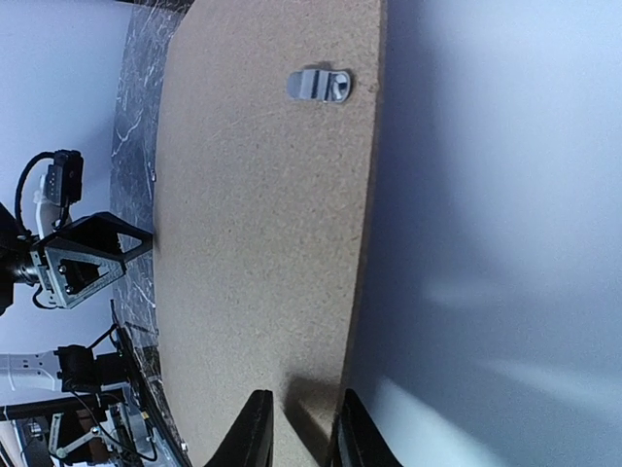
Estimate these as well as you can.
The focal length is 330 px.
hey which is further back, pixel x=82, y=249 or pixel x=475, y=408
=> pixel x=82, y=249
From the viewpoint of this shot, is pixel x=283, y=330 under 8 in away?
=> yes
I'm wondering how far pixel x=311, y=223 is from pixel x=545, y=48.
=> around 3.3 in
